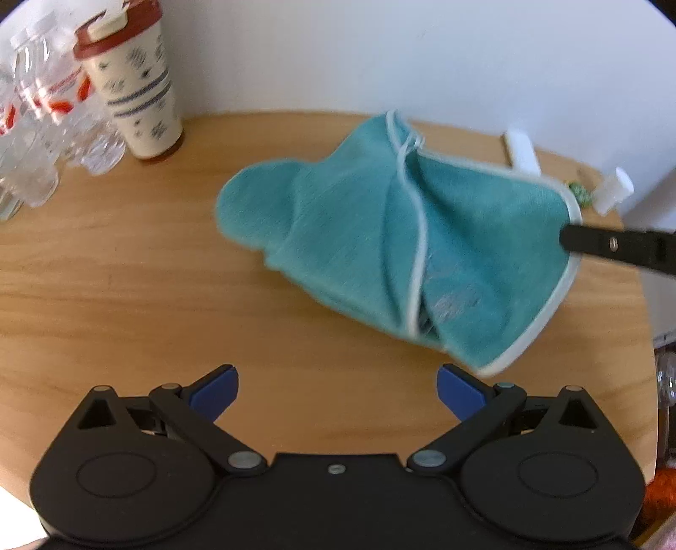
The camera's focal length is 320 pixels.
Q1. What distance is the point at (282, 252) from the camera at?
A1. The depth is 7.7 in.

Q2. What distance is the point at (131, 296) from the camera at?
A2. The depth is 9.4 in.

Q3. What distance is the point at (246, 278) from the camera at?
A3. The depth is 10.0 in.

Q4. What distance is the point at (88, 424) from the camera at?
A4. The depth is 2.5 in.

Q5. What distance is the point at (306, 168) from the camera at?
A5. The depth is 7.9 in.

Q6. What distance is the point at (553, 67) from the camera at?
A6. The depth is 9.0 in.

